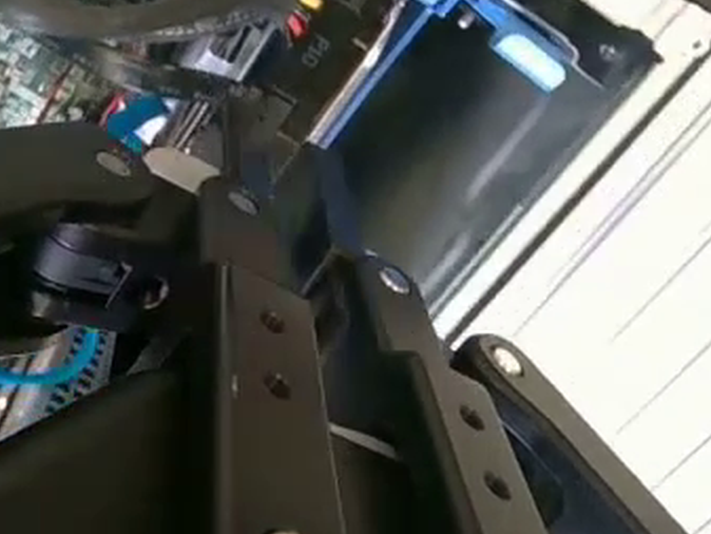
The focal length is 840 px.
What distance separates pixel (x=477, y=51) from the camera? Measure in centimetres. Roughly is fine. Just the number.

26

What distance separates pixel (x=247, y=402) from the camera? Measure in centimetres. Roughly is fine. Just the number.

8

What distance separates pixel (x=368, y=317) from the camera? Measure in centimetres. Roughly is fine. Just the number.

12

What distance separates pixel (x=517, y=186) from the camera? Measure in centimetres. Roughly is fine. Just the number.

20

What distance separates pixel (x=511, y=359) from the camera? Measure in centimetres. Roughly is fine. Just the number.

12

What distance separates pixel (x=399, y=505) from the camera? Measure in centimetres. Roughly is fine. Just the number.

9

